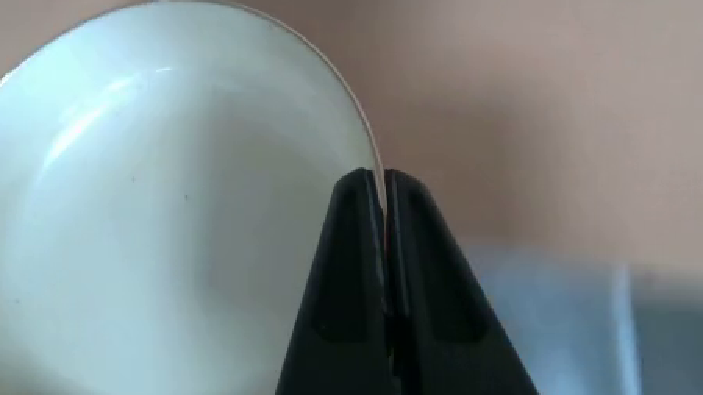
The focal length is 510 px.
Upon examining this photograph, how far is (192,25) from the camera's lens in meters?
0.144

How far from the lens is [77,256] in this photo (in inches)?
5.91

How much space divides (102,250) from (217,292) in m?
0.037

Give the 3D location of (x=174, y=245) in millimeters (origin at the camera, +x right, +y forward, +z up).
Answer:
(-53, 153, -15)

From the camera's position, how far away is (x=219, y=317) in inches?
5.85

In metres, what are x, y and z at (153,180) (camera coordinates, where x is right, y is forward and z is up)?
(-0.060, 0.154, 0.005)

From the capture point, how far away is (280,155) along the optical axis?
5.76 inches

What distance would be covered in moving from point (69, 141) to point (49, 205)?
2.0 centimetres

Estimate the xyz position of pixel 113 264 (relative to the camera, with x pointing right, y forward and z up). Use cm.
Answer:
(-7.1, 15.1, -2.0)

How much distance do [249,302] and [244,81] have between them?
0.063 metres

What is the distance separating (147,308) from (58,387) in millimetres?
33

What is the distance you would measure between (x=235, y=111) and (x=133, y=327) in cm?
7.0

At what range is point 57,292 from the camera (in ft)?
0.486

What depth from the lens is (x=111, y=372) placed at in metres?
0.147

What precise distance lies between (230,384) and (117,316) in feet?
0.130

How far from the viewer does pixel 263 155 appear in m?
0.148

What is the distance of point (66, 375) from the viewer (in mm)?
146

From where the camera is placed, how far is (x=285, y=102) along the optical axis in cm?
14.3
